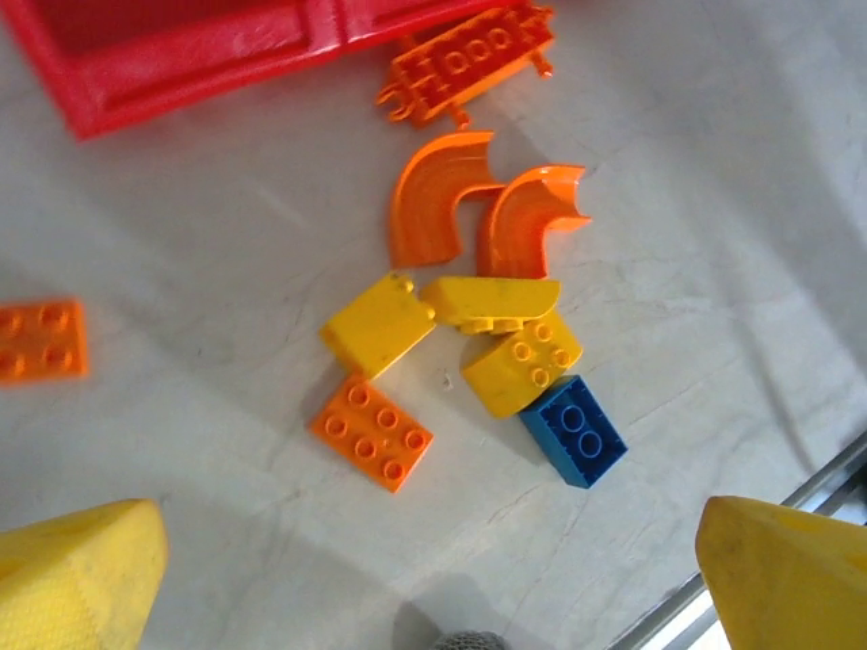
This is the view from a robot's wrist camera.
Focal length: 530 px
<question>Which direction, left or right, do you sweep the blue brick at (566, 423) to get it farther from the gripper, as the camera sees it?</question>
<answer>Right</answer>
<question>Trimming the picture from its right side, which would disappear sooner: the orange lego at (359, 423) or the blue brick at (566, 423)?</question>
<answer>The blue brick</answer>
